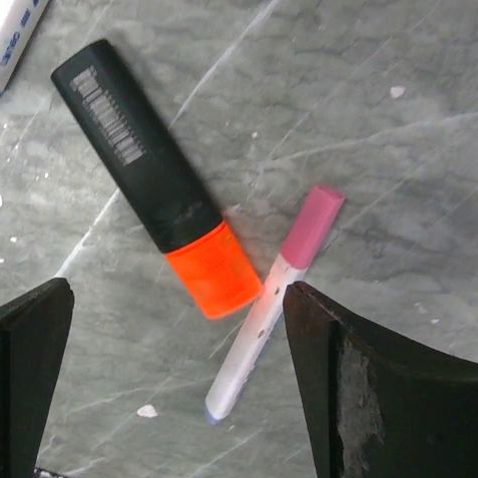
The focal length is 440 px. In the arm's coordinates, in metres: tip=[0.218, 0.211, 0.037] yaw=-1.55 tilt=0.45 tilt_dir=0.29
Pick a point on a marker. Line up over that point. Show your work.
Marker: pixel (142, 157)
Where the gripper would land: (183, 271)
Offset right in the picture ~ -0.014 m
Offset up in the picture ~ 0.042 m
Picture right, in the arm's axes = (cos(yaw), sin(yaw)) = (cos(-1.55), sin(-1.55)) = (0.021, -1.000)
Picture up, in the arm's axes = (-sin(yaw), cos(yaw)) = (1.000, 0.021)
Move = offset right * picture right + offset up * picture up = -0.014 * (0.021, -1.000) + 0.042 * (1.000, 0.021) = (0.042, 0.015) m
New position = tip + move = (0.218, 0.211) + (0.042, 0.015) = (0.260, 0.226) m
Length of the move = sqrt(0.042**2 + 0.015**2) = 0.045 m
Already lined up (within 0.02 m)? 0.045 >= 0.02, so no
